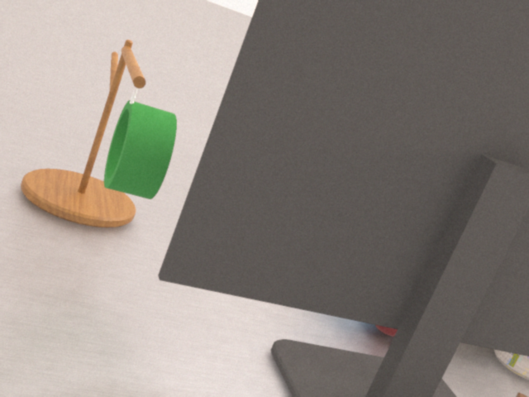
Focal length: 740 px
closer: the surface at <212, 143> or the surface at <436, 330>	The surface at <212, 143>.
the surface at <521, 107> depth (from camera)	669 millimeters.
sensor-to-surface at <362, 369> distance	805 millimeters.
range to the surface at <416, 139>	652 millimeters.
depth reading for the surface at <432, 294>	691 millimeters.
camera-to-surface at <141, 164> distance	740 millimeters.
